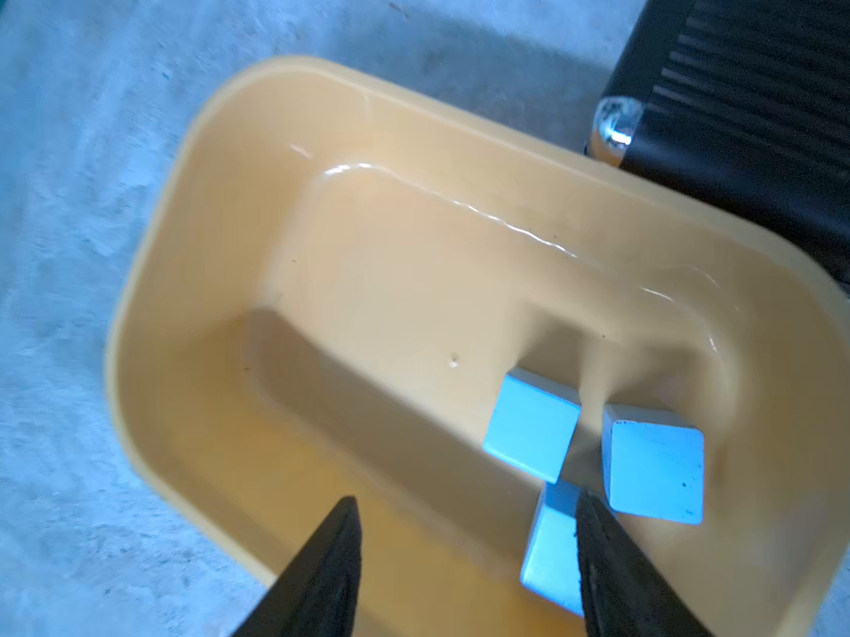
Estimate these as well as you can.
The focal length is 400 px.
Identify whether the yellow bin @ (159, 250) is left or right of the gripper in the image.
Looks like left.
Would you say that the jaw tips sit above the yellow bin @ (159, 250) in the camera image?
No.
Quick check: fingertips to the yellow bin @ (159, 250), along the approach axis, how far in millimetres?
90 mm from the fingertips.
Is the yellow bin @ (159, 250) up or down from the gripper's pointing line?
It's up in the gripper's frame.
